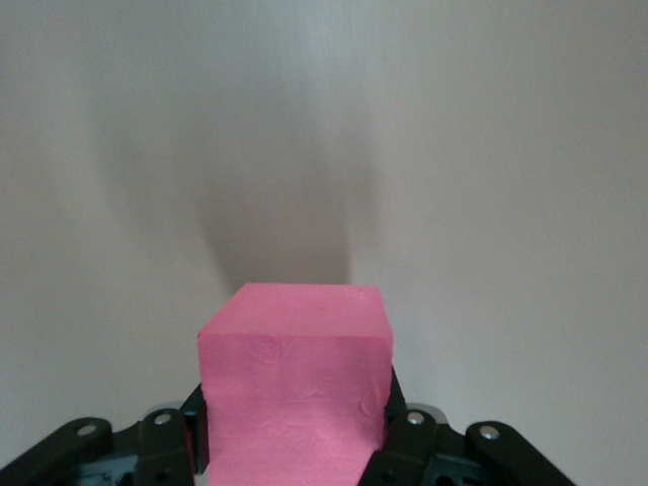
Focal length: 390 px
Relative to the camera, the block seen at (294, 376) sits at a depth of 120 mm.
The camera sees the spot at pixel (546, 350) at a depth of 228 mm.
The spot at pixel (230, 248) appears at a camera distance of 214 mm.
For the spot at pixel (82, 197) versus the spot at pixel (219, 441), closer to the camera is the spot at pixel (219, 441).
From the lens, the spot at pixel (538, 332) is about 226 mm away.
